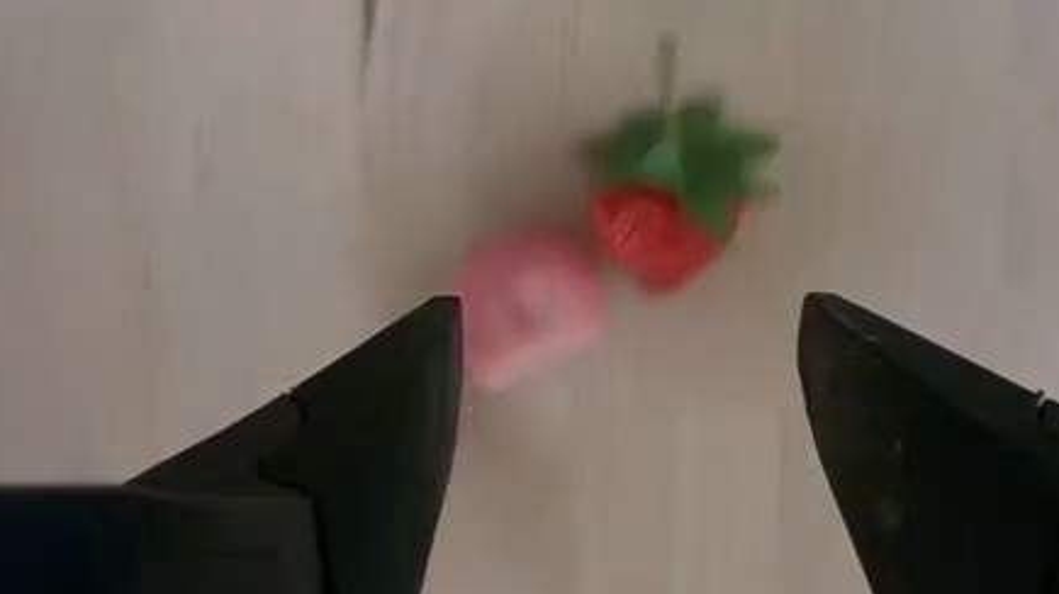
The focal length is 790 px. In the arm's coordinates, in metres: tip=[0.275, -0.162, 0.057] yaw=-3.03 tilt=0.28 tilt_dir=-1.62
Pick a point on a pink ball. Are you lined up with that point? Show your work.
Pink ball: at (534, 293)
Going straight down, the gripper lands at: (581, 272)
Error right in the picture ≈ -0.010 m
Error up in the picture ≈ -0.004 m
Picture right, in the arm's axes = (cos(yaw), sin(yaw)) = (cos(-3.03), sin(-3.03)) = (-0.994, -0.111)
Picture up, in the arm's axes = (-sin(yaw), cos(yaw)) = (0.111, -0.994)
Move = error right * picture right + error up * picture up = -0.010 * (-0.994, -0.111) + (-0.004) * (0.111, -0.994) = (0.009, 0.005) m
Goal = tip + move = (0.275, -0.162) + (0.009, 0.005) = (0.284, -0.157) m
Length of the move = sqrt(0.009^2 + 0.005^2) = 0.010 m
Lined up (within 0.02 m)? 0.010 < 0.02, so yes
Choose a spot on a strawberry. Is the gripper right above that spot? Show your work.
Strawberry: at (680, 161)
Going straight down, the gripper lands at: (581, 272)
Error right in the picture ≈ 0.019 m
Error up in the picture ≈ 0.021 m
Picture right, in the arm's axes = (cos(yaw), sin(yaw)) = (cos(-3.03), sin(-3.03)) = (-0.994, -0.111)
Picture up, in the arm's axes = (-sin(yaw), cos(yaw)) = (0.111, -0.994)
Move = error right * picture right + error up * picture up = 0.019 * (-0.994, -0.111) + 0.021 * (0.111, -0.994) = (-0.017, -0.023) m
Goal = tip + move = (0.275, -0.162) + (-0.017, -0.023) = (0.258, -0.185) m
Length of the move = sqrt((-0.017)^2 + (-0.023)^2) = 0.029 m
Lined up (within 0.02 m)? 0.029 >= 0.02, so no
